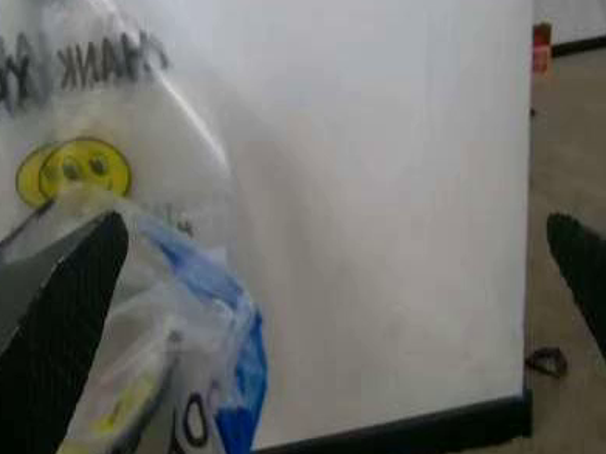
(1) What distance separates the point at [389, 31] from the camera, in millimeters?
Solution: I'd say 555 millimeters.
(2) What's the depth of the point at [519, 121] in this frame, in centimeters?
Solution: The camera is 59.7 centimeters from the point at [519, 121].
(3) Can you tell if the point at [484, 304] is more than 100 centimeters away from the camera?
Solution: no
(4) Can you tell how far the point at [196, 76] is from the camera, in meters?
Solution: Maybe 0.540 meters.
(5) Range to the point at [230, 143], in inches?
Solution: Around 22.1 inches.
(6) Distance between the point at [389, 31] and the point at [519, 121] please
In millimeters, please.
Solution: Around 178 millimeters, point to point.
